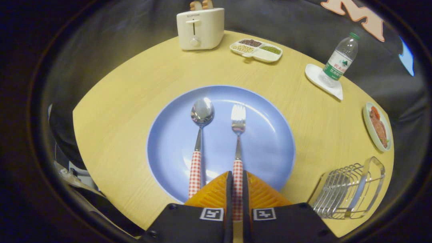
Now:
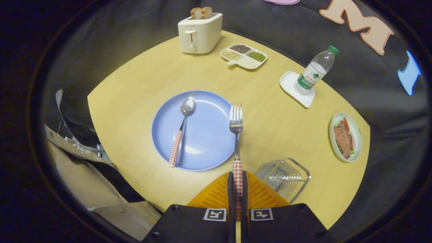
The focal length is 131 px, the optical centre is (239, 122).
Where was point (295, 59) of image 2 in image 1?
[305, 53]
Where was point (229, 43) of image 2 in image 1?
[235, 39]
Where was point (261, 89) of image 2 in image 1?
[290, 83]
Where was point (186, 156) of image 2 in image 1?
hidden
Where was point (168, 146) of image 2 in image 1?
[182, 174]
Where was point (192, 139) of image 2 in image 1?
[219, 158]
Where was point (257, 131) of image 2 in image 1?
[306, 134]
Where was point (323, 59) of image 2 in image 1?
[346, 47]
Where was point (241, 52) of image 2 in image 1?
[253, 46]
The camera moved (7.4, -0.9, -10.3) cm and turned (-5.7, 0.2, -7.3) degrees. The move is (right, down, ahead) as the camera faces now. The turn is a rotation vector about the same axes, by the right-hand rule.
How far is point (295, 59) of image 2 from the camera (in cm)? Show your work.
Match in image 1: (305, 53)
Lens distortion: too large to triangulate
Estimated depth: about 54.8 cm
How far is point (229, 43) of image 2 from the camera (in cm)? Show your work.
Match in image 1: (235, 39)
Lens distortion: too large to triangulate
Estimated depth: about 49.2 cm
